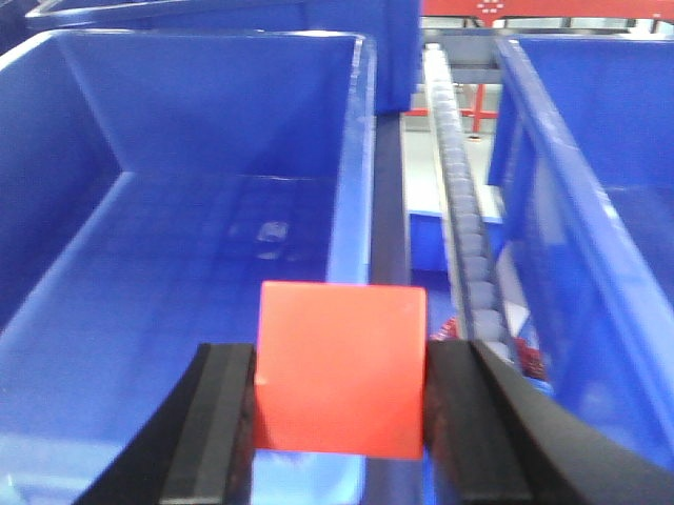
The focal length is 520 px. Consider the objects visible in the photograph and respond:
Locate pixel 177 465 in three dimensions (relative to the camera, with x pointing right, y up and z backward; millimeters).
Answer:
(-23, -34, -76)

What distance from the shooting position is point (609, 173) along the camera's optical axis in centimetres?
60.4

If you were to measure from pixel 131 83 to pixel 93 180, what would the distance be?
12.5cm

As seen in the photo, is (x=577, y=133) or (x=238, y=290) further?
(x=577, y=133)

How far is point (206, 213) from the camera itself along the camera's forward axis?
1.912 feet

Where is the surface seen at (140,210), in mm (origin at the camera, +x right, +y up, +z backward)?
(-219, 27, -586)

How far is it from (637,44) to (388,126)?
293mm

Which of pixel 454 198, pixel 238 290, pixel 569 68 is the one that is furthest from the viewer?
pixel 454 198

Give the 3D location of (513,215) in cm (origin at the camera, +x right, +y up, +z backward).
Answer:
(17.3, 1.9, -50.9)

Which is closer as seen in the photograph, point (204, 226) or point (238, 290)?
point (238, 290)

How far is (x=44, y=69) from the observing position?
0.531 meters

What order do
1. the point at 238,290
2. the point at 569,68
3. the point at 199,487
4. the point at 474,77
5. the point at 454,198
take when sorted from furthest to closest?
the point at 474,77
the point at 454,198
the point at 569,68
the point at 238,290
the point at 199,487

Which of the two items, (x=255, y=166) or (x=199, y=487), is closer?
(x=199, y=487)

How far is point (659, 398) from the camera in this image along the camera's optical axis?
21.7 centimetres

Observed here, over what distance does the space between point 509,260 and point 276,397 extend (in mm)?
463

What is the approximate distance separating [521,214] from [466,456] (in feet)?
1.471

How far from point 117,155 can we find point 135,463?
0.618m

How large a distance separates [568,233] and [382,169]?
0.284m

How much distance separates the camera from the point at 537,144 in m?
0.383

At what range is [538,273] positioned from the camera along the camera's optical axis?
1.437 feet

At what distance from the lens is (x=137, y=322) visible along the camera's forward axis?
0.458m

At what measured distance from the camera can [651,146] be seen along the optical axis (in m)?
0.580

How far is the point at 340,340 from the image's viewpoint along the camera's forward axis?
0.104 metres
